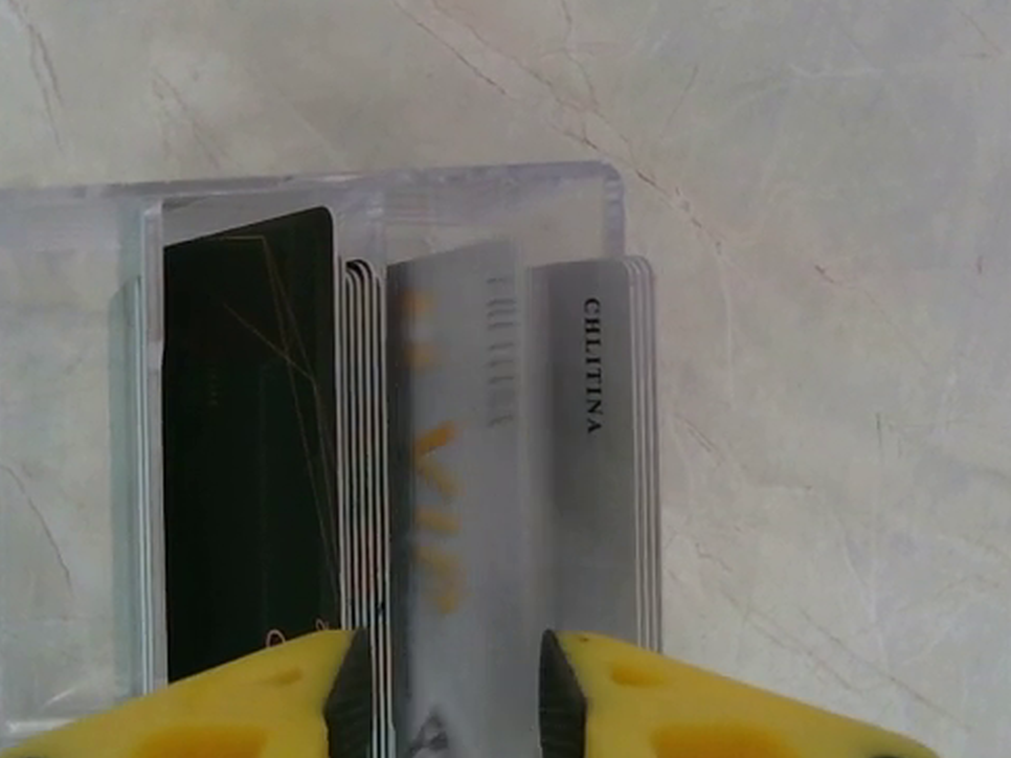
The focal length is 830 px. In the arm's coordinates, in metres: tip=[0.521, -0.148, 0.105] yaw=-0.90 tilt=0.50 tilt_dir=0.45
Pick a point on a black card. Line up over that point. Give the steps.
Black card: at (243, 447)
Where the gripper would land: (437, 622)
Offset right in the picture ≈ -0.028 m
Offset up in the picture ≈ 0.025 m
Picture right, in the arm's axes = (cos(yaw), sin(yaw)) = (cos(-0.90), sin(-0.90)) = (0.622, -0.783)
Picture up, in the arm's axes = (-sin(yaw), cos(yaw)) = (0.783, 0.622)
Move = offset right * picture right + offset up * picture up = -0.028 * (0.622, -0.783) + 0.025 * (0.783, 0.622) = (0.002, 0.037) m
Goal = tip + move = (0.521, -0.148) + (0.002, 0.037) = (0.523, -0.111) m
Length of the move = sqrt(0.002^2 + 0.037^2) = 0.037 m
Already lined up (within 0.02 m)? 0.037 >= 0.02, so no
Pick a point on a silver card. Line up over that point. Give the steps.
Silver card: at (463, 488)
Where the gripper would land: (437, 622)
Offset right in the picture ≈ 0.004 m
Offset up in the picture ≈ 0.019 m
Picture right, in the arm's axes = (cos(yaw), sin(yaw)) = (cos(-0.90), sin(-0.90)) = (0.622, -0.783)
Picture up, in the arm's axes = (-sin(yaw), cos(yaw)) = (0.783, 0.622)
Move = offset right * picture right + offset up * picture up = 0.004 * (0.622, -0.783) + 0.019 * (0.783, 0.622) = (0.017, 0.009) m
Goal = tip + move = (0.521, -0.148) + (0.017, 0.009) = (0.538, -0.139) m
Length of the move = sqrt(0.017^2 + 0.009^2) = 0.019 m
Already lined up (within 0.02 m)? 0.019 < 0.02, so yes
